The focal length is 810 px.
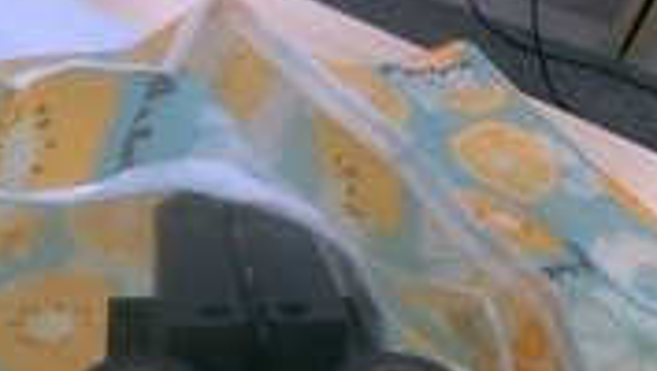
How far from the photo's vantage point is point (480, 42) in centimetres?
154.1

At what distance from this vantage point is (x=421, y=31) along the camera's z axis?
1538 mm

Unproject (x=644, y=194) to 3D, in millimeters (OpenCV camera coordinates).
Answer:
(131, 5, 385)

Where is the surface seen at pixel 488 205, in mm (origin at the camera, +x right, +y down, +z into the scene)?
(59, 8, 334)

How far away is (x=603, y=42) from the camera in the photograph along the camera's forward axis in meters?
1.574

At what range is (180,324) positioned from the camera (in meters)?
0.080

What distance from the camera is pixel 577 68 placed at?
1515mm

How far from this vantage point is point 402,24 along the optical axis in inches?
60.97

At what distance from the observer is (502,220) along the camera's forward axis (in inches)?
12.89

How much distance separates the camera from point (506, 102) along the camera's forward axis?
15.77 inches

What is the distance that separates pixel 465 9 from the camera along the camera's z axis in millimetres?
1597
